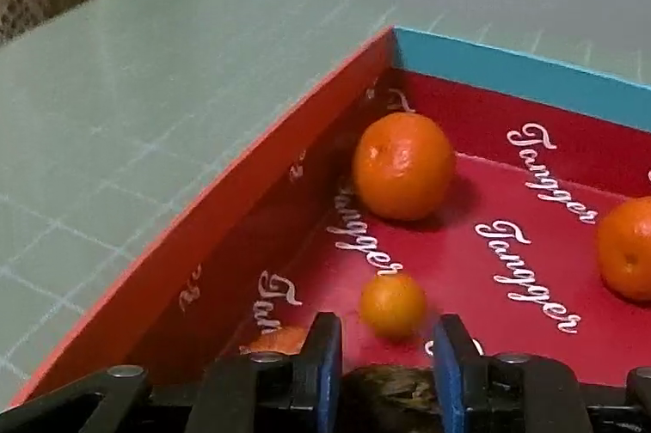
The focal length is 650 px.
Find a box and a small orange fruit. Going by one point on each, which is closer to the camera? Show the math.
Box: at (565, 89), depth ≈ 28.4 cm
Small orange fruit: at (391, 306), depth ≈ 20.9 cm
Depths: 20.9 < 28.4
Answer: small orange fruit
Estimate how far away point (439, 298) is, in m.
0.23
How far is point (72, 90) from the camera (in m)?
0.35
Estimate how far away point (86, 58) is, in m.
0.39
